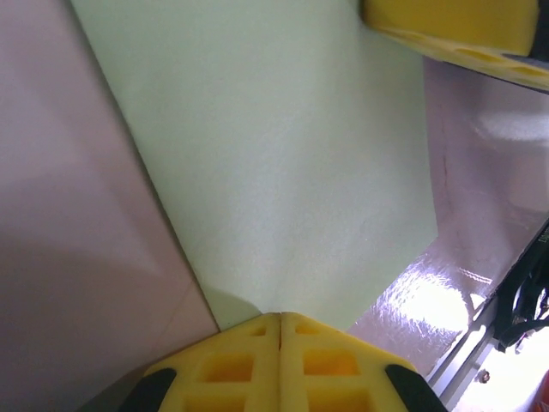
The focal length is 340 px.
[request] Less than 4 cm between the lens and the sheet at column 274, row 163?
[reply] No.
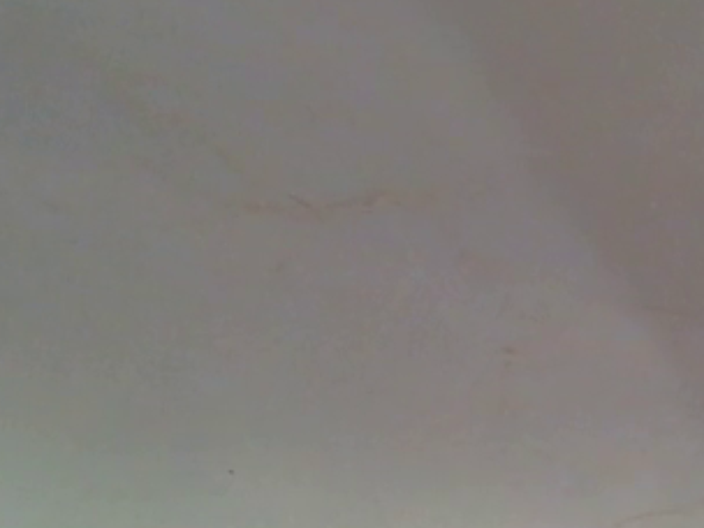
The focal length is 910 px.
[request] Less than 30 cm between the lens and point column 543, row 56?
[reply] Yes.
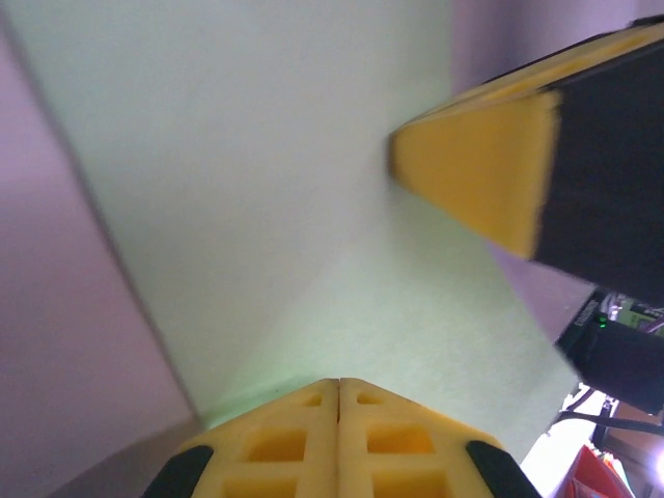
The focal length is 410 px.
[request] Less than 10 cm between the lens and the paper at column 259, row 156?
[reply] Yes.
